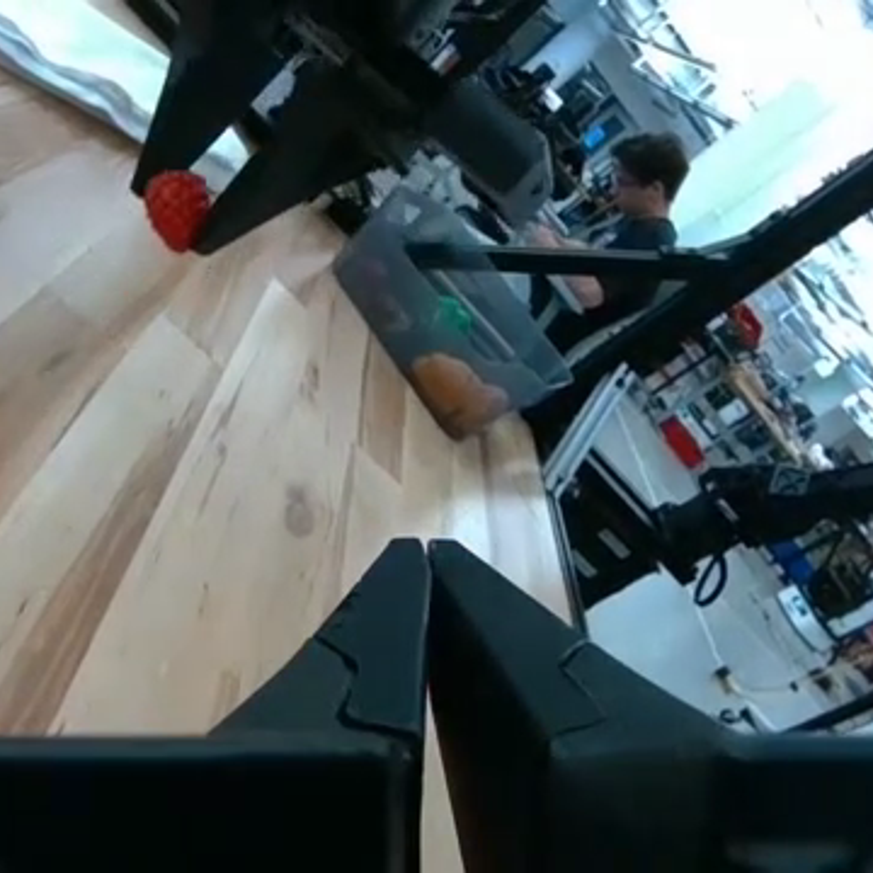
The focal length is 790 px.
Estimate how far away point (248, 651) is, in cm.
30.6
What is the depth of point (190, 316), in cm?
41.5
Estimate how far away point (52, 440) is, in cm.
28.6
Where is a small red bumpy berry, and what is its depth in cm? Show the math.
Position in the image: (175, 190)
Edge pixels: (146, 192), (202, 222)
Apparent size = √((202 − 146)² + (222 − 192)²) = 64 px
Real size ≈ 2.0 cm
Distance = focal length × real size / apparent size = 790 × 2.0 / 64 = 24.7 cm
